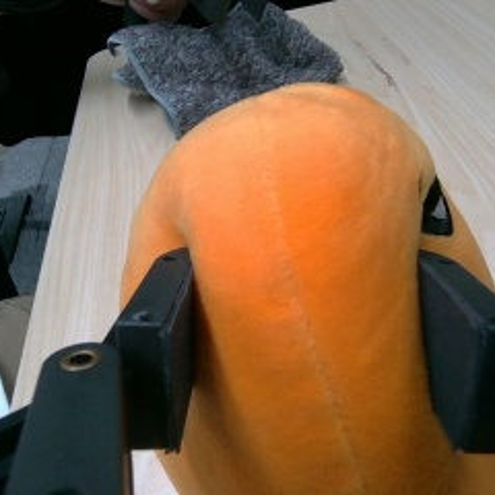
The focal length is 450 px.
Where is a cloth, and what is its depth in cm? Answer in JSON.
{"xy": [205, 67], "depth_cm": 34.1}
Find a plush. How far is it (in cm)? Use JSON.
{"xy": [285, 192], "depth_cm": 7.9}
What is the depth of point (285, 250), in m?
0.08
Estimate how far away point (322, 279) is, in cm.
7.7
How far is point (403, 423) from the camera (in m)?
0.08
